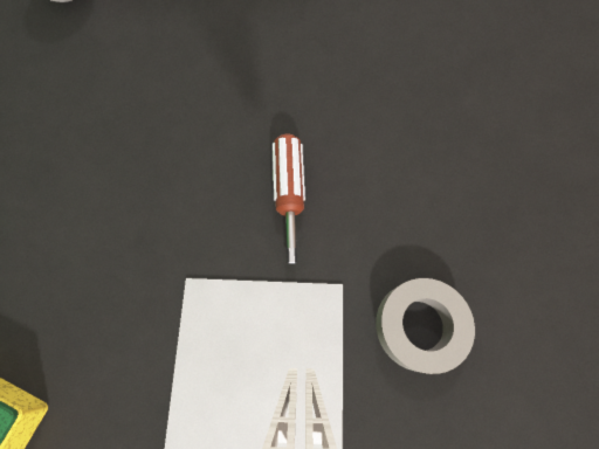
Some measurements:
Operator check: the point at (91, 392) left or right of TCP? left
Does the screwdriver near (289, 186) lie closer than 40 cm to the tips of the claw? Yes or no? yes
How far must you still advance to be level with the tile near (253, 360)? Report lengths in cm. 9.9 cm
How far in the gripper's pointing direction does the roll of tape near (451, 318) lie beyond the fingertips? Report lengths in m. 0.104 m
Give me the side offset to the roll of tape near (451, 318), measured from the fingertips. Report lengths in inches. 3.7 in to the right
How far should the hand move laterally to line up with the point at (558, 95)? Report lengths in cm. 20.5 cm to the right
